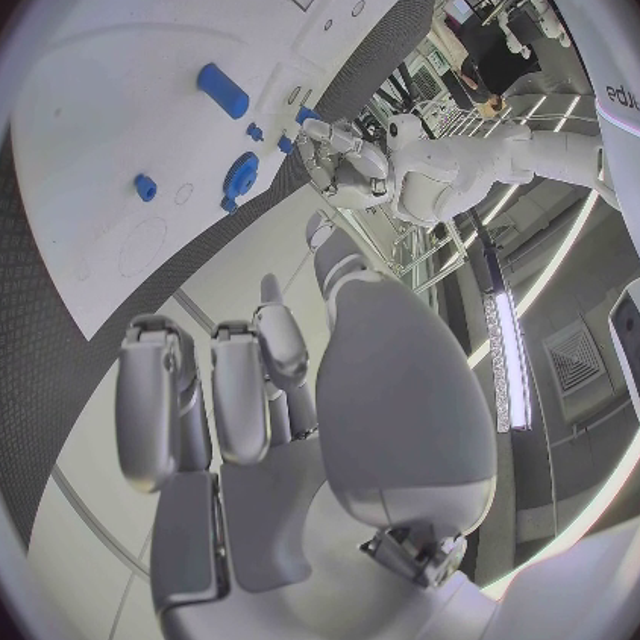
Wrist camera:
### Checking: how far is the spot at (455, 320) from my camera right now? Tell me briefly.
87.5 inches, roughly.

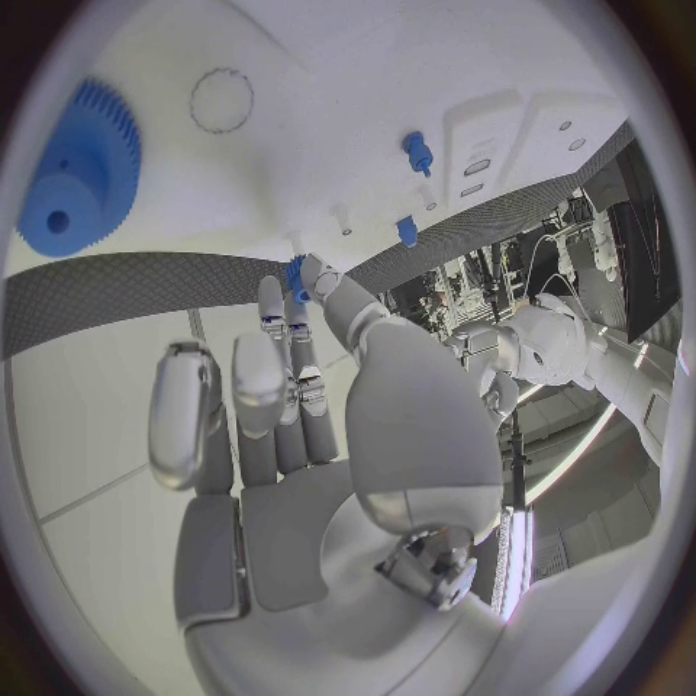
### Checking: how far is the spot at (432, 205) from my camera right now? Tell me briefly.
5.5 inches, roughly.

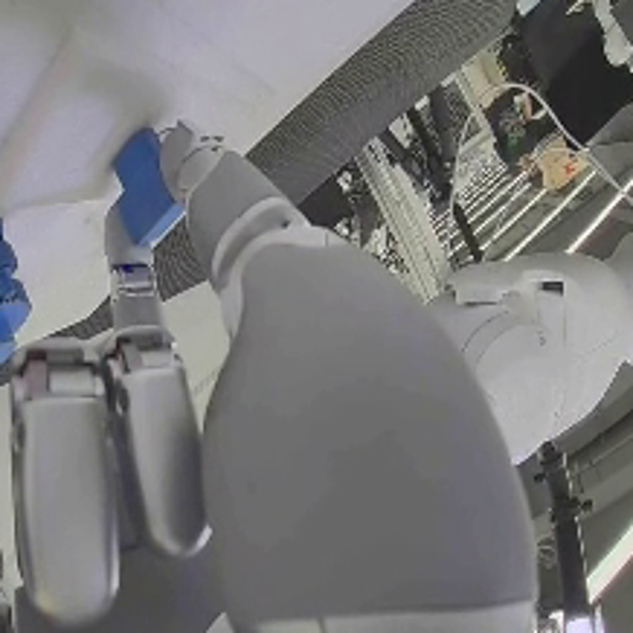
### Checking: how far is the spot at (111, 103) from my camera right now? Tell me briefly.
3.9 inches, roughly.

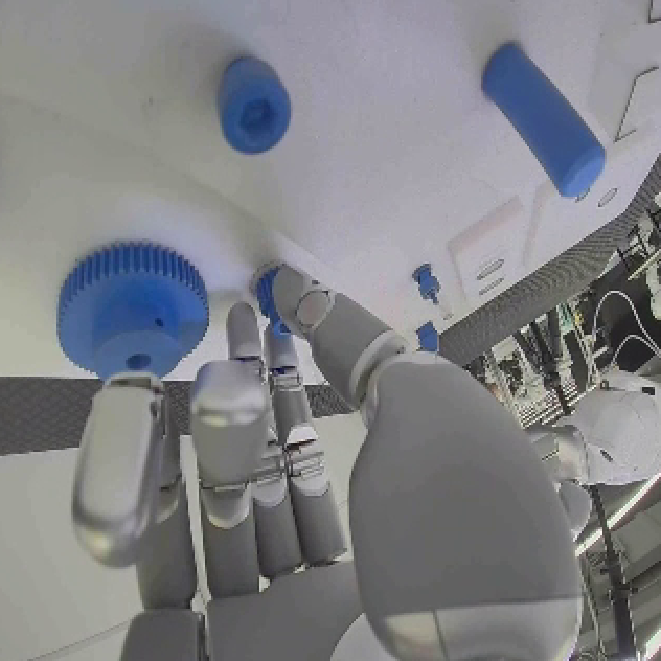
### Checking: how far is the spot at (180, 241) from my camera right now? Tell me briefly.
3.7 inches, roughly.

